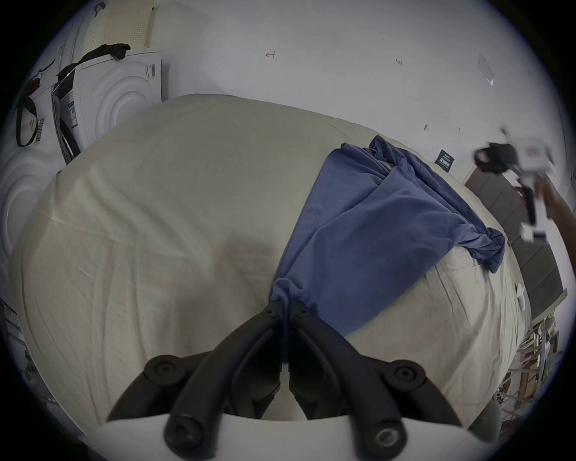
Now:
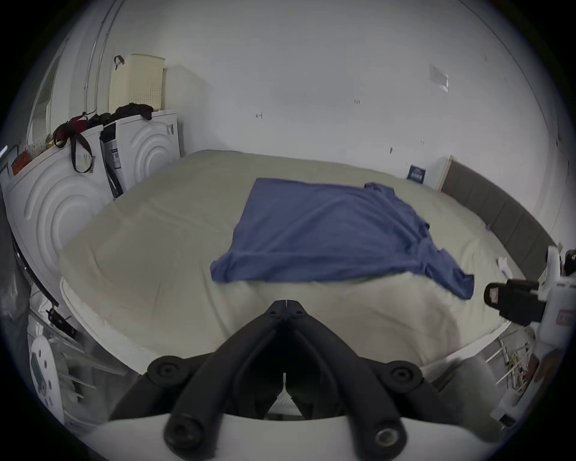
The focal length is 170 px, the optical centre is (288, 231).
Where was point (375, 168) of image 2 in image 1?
[404, 143]
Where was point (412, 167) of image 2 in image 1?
[443, 152]
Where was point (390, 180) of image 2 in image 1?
[425, 163]
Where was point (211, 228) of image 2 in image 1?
[163, 240]
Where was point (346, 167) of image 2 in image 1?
[377, 134]
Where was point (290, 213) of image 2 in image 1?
[341, 207]
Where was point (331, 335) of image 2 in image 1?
on the gripper
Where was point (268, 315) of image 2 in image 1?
on the gripper
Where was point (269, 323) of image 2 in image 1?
on the gripper
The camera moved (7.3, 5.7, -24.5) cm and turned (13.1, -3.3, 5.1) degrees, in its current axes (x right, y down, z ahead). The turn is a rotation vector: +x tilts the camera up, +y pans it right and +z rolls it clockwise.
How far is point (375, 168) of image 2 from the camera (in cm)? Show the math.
In image 1: (404, 143)
Lens distortion: too large to triangulate
Estimated depth ~ 113.6 cm
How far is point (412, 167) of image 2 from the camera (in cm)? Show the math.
In image 1: (443, 152)
Lens distortion: too large to triangulate
Estimated depth ~ 108.5 cm
